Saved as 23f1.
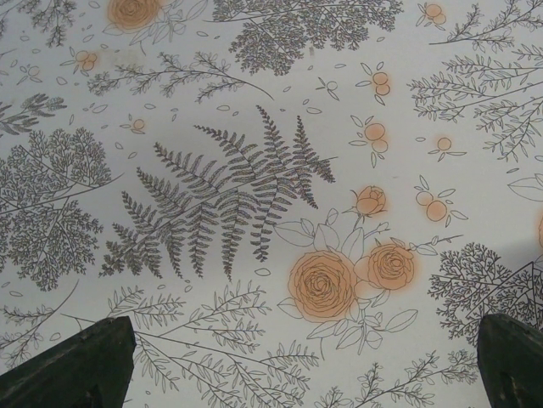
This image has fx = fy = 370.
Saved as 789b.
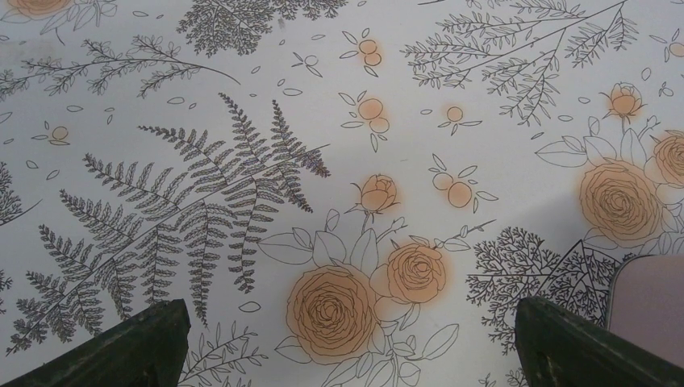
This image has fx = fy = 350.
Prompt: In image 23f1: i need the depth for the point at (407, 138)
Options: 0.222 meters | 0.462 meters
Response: 0.222 meters

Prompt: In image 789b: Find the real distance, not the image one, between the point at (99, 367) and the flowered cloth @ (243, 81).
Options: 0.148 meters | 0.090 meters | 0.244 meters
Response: 0.148 meters

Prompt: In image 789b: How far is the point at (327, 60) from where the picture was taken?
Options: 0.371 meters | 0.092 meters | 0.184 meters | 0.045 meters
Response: 0.184 meters

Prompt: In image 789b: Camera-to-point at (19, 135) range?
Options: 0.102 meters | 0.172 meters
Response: 0.172 meters

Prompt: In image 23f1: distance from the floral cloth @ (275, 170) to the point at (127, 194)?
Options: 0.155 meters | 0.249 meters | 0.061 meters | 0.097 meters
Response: 0.097 meters

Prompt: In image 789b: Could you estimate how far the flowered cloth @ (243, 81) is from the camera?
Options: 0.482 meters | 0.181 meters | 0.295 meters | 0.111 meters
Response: 0.181 meters

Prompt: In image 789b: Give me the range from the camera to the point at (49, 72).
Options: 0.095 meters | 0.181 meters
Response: 0.181 meters

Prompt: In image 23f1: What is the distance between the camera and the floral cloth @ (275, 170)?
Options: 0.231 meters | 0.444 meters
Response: 0.231 meters

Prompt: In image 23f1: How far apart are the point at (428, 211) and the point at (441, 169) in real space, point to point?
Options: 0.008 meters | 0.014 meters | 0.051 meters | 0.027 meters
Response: 0.027 meters

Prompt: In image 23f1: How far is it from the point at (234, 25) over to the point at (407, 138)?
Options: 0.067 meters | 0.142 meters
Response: 0.142 meters

